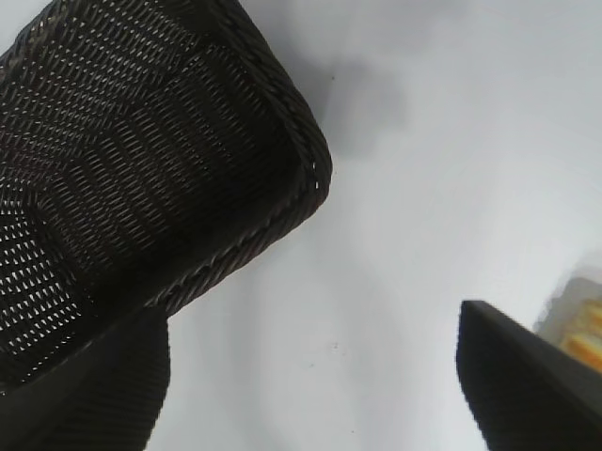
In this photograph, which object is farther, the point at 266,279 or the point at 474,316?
the point at 266,279

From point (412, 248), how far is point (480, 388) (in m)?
0.211

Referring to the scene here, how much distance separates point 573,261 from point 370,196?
12.9cm

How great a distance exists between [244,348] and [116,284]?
0.107 m

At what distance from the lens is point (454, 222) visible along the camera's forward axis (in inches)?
12.26

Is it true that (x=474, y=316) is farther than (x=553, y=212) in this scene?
No

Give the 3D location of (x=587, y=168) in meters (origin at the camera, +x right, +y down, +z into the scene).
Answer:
(0.171, -0.028, 0.294)

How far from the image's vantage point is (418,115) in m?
0.319

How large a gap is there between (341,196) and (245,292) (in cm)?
9.7

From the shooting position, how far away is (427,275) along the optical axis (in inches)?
12.40

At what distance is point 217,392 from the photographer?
1.140 ft

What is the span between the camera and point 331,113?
33.3cm

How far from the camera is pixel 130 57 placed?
326 mm

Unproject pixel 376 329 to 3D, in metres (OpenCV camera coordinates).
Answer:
(0.048, 0.076, 0.322)

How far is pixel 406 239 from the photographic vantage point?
1.045 ft

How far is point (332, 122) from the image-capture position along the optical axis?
0.332m

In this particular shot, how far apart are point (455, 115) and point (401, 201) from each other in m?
0.065

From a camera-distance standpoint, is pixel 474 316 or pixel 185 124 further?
pixel 185 124

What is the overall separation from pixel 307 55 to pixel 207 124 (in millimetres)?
86

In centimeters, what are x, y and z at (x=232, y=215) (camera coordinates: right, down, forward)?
(-5.0, 0.0, 34.0)

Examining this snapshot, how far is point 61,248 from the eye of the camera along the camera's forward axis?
1.219ft
